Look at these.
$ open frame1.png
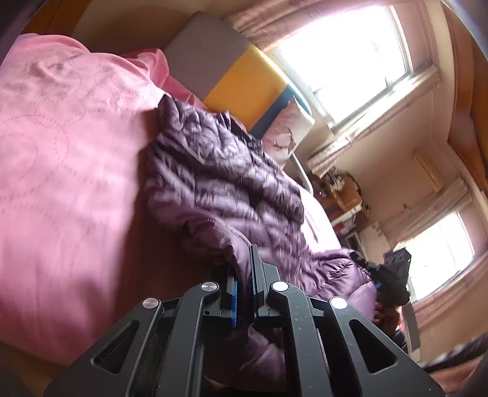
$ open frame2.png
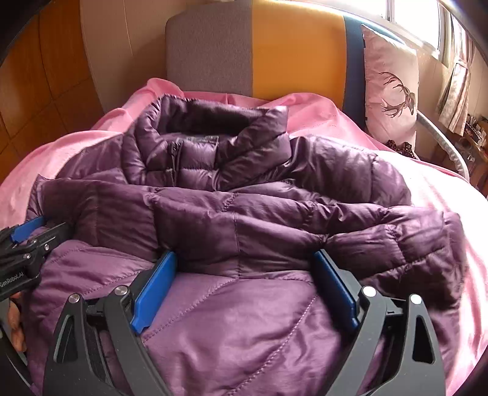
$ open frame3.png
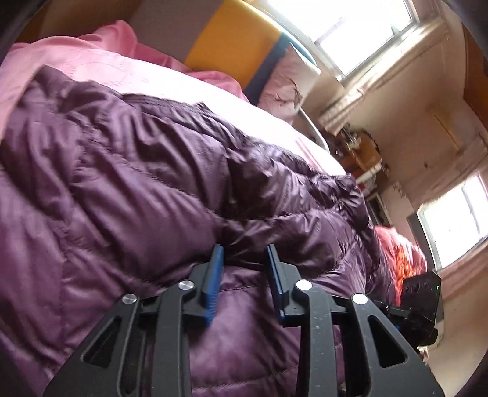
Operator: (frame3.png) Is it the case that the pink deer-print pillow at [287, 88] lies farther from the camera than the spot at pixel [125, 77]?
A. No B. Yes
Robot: B.
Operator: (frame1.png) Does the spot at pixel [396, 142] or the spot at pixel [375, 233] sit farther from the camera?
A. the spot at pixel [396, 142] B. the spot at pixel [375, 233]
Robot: B.
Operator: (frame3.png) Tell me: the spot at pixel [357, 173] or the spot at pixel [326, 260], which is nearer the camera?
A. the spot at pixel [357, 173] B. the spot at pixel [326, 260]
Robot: B.
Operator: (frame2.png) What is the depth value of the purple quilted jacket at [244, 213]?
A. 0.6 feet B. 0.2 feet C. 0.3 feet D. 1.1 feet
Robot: C.
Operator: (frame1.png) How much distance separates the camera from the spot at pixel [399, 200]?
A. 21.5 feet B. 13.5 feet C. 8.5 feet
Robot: C.
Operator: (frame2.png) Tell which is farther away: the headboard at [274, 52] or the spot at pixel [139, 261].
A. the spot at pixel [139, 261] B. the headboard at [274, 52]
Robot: B.
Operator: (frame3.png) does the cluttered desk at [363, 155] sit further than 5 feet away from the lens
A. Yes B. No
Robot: A.
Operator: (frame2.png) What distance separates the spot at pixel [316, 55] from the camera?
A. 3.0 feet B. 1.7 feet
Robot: B.
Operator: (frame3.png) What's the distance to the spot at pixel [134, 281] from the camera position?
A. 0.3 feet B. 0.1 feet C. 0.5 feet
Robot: A.
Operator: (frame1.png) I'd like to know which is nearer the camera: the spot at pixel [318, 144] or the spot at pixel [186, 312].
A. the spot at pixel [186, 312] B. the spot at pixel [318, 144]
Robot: A.
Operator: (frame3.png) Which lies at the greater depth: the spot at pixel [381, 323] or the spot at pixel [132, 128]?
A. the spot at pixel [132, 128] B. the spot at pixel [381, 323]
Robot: A.
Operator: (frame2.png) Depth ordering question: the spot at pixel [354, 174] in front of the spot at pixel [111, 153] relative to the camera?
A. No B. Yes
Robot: B.
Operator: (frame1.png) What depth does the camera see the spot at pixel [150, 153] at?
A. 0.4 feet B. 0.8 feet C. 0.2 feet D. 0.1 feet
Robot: B.
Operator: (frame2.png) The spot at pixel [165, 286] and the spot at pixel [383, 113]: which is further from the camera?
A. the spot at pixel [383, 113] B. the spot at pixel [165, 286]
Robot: A.
